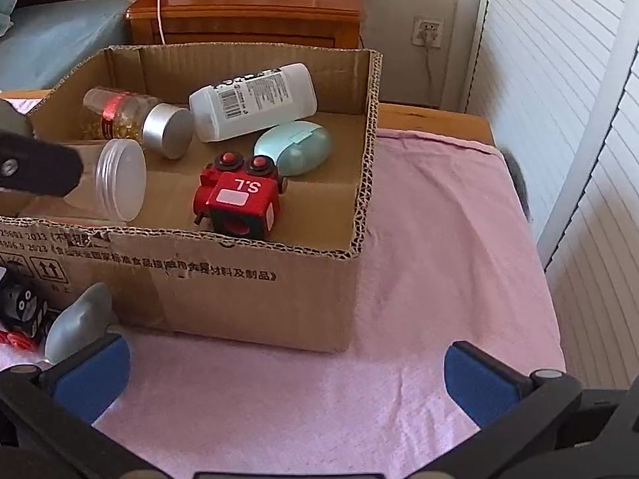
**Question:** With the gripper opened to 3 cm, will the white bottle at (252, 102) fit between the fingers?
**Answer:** no

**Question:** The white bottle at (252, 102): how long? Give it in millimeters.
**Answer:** 92 mm

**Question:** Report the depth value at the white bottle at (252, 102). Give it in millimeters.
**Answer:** 341 mm

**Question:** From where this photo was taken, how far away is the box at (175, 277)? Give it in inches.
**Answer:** 8.9 in

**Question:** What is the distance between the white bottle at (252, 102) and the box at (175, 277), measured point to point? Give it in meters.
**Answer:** 0.164 m

